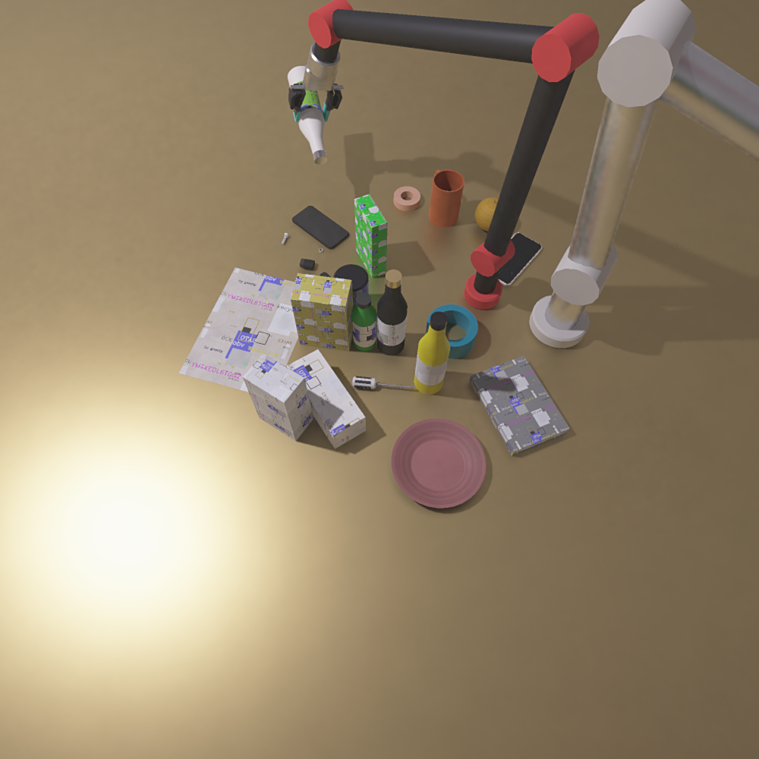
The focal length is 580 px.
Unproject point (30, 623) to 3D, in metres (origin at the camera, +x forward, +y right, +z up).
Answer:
(0.985, -0.592, -0.414)

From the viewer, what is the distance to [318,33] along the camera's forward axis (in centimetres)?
110.3

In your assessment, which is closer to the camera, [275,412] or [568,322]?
[275,412]

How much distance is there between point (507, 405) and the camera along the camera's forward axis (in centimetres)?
116.4

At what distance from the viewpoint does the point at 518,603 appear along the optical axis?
100.6cm

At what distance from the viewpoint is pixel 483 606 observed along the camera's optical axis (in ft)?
3.29

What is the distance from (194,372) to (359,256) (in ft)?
1.53

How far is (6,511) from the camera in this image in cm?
107.7

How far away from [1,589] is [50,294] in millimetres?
646

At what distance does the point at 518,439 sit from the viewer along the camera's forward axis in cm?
112.9

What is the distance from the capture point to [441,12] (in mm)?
1876

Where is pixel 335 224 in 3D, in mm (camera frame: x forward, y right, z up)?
(1418, -107, 380)

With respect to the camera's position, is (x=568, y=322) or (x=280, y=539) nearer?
(x=280, y=539)

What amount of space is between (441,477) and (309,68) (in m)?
0.87

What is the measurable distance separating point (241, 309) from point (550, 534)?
80.1 cm

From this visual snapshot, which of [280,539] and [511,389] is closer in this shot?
[280,539]

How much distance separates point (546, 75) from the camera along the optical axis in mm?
812

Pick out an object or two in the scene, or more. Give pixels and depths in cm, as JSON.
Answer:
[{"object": "book", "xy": [518, 405], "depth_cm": 116.4}, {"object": "phone", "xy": [320, 227], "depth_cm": 141.3}]
